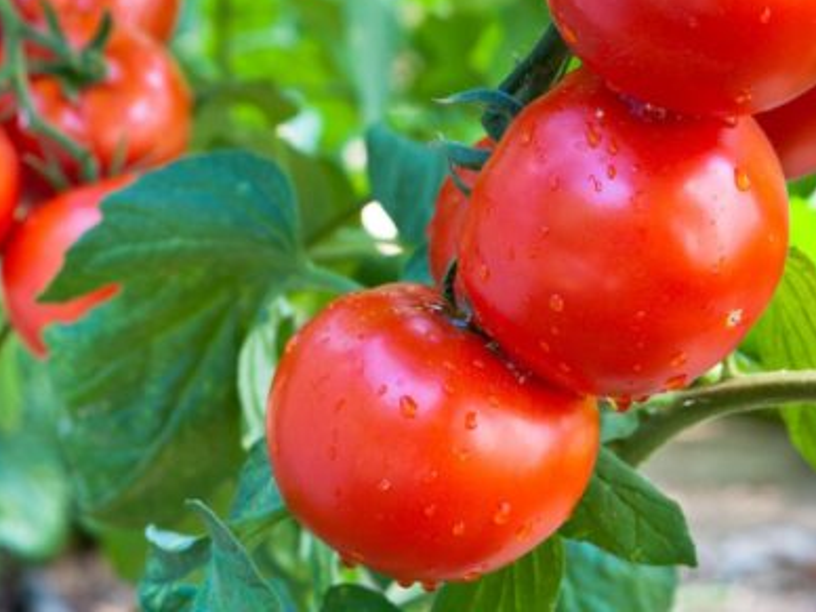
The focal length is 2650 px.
Would you mind estimating how wide the red tomato near 423,440 is in centimeters? -> 6.3 cm
what depth is the red tomato near 423,440 at
Measure in centimeters. -> 51.4 cm
